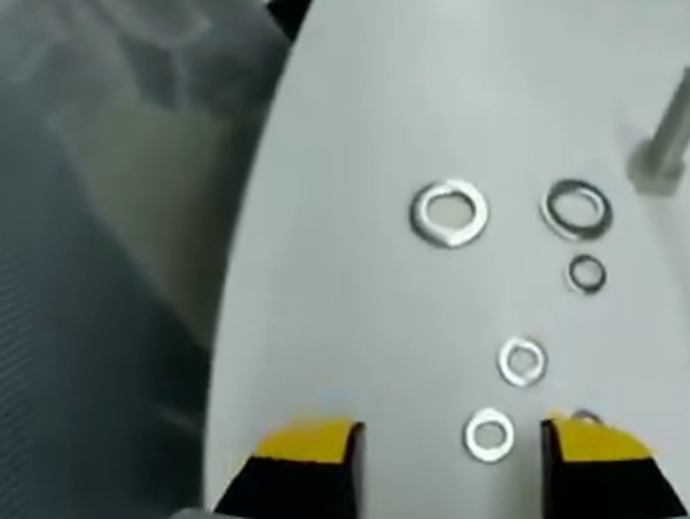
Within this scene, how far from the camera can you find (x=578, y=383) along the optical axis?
136 mm

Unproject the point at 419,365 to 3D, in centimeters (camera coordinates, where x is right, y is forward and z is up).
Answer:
(2.7, 15.4, -3.9)

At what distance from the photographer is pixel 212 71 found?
0.28 metres

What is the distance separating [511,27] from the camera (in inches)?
10.28

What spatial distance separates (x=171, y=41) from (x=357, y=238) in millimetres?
192

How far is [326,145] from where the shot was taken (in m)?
0.22

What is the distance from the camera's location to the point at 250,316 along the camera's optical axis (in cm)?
17.8

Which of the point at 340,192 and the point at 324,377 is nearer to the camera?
the point at 324,377

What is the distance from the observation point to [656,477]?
0.206 ft

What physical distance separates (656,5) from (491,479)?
16.63 inches

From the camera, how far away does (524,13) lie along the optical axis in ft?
0.89

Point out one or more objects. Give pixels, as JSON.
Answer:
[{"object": "mesh office chair", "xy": [35, 206]}]

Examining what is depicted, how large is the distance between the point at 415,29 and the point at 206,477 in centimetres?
30.0

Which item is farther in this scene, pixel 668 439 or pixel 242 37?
pixel 242 37

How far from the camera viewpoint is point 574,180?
0.596 ft

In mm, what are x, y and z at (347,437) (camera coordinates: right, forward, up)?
(-1, 99, -44)

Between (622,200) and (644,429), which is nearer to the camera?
(644,429)

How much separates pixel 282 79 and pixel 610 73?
0.22m
